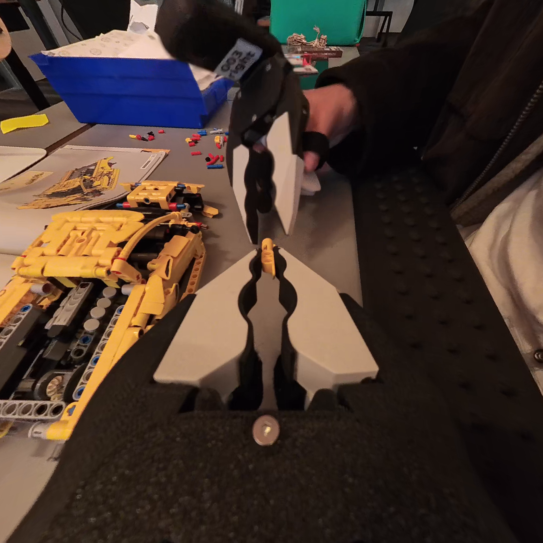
Compute the depth of the spot at (107, 58) in camera coordinates. Use cm. Number only.
=> 36.6
Tell me the distance from the viewpoint to the spot at (64, 89). Use cm. Number only.
=> 41.6
Find which of the spot at (319, 444) and the spot at (9, 376) lies farther from the camera.
=> spot at (9, 376)
Distance of the spot at (65, 345) from camera < 6.7 cm? Yes or no?
=> no
Say which is more distant from the camera: the spot at (299, 141) or the spot at (71, 327).
=> spot at (299, 141)
Next, the distance between the spot at (299, 141) and the spot at (64, 89). Use cm. Number only.
=> 51.4
